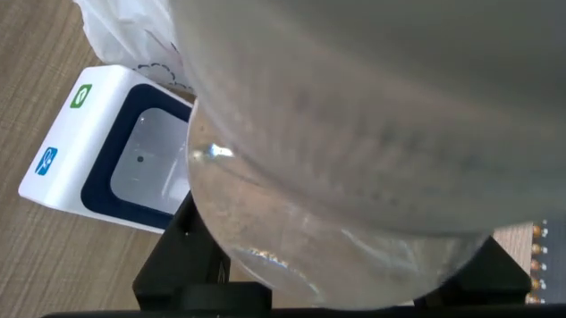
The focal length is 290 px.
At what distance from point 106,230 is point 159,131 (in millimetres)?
93

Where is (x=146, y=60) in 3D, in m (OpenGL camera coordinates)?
(-0.113, 0.082, -0.238)

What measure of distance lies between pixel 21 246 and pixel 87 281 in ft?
0.178

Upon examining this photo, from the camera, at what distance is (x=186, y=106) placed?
24.3 centimetres

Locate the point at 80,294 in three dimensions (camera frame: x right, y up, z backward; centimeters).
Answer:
(-16.1, -10.8, -22.9)

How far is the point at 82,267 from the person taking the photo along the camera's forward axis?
0.229 m

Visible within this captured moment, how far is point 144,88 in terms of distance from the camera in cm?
21.9

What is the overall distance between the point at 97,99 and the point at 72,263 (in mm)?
129

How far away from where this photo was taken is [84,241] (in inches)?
8.99

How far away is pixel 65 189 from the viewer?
7.56 inches

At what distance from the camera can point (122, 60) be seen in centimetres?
23.4

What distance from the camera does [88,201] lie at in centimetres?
20.0

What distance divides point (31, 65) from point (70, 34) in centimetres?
3.7

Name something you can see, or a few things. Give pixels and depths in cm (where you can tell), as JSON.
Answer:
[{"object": "bottle", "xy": [355, 149]}, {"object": "scanner", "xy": [114, 167], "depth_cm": 21.1}]

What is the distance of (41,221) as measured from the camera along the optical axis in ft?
0.685
